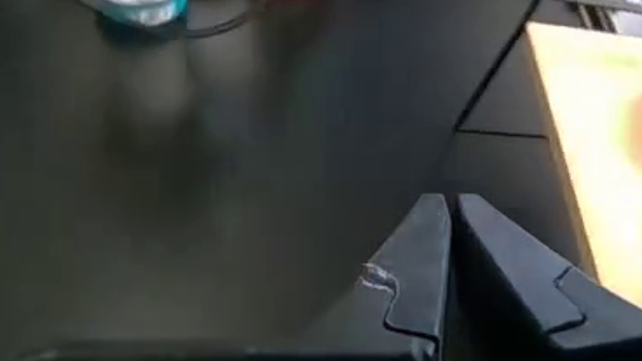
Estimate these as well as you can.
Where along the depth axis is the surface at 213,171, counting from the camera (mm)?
About 483 millimeters.
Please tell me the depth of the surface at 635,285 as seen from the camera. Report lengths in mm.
About 323 millimeters.
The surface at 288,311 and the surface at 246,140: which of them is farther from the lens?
The surface at 246,140.
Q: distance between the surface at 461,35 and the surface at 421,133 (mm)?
About 155 millimeters.
